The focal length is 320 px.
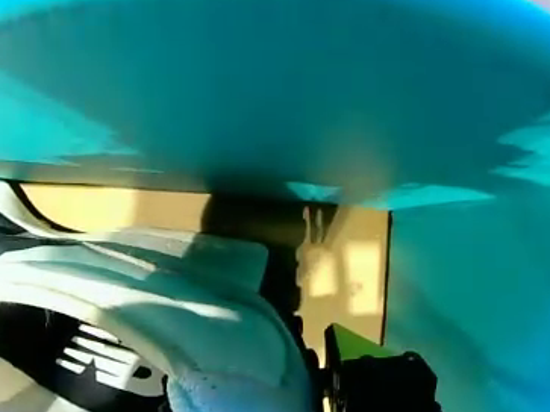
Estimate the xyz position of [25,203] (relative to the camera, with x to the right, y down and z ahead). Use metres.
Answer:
(-0.149, -0.001, 0.147)

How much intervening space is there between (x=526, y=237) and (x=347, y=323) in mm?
106

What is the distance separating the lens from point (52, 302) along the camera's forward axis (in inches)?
2.77

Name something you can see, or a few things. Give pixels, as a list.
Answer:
- shoe (121,287)

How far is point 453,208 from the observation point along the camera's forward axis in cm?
10.0

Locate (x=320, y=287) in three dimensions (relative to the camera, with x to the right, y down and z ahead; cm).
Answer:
(2.2, 4.0, 15.2)

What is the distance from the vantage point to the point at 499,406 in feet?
0.199

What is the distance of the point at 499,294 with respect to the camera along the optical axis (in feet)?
0.236

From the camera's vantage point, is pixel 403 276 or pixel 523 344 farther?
pixel 403 276

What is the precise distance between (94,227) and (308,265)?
0.112 metres

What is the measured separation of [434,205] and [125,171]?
0.121 metres

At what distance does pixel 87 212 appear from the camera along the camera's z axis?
14.9 cm

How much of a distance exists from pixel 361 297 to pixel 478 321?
0.076 m

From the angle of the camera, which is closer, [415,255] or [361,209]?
[415,255]

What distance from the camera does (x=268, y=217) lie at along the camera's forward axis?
15.3 centimetres

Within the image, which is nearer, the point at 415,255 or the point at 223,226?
the point at 415,255

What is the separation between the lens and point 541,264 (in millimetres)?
57

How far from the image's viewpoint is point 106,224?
0.149m
